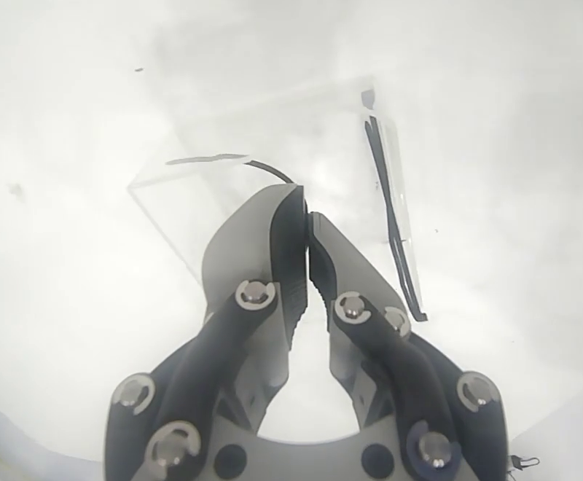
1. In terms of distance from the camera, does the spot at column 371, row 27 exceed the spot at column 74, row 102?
no
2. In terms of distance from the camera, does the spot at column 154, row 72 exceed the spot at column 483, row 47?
yes
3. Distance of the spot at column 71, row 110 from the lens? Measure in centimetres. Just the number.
15
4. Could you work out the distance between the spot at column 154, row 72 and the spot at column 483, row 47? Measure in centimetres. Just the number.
13
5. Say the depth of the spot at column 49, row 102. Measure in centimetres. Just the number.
15
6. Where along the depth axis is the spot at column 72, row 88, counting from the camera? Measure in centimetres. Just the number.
15
